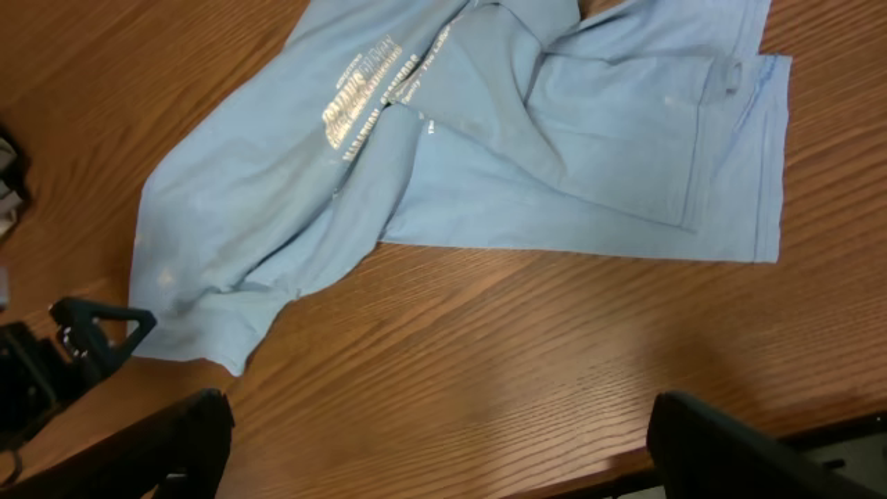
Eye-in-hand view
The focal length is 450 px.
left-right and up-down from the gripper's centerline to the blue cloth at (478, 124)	right by 1.2 in / up by 0.4 in
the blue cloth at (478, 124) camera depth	14.3 in
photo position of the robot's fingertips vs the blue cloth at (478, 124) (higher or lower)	lower
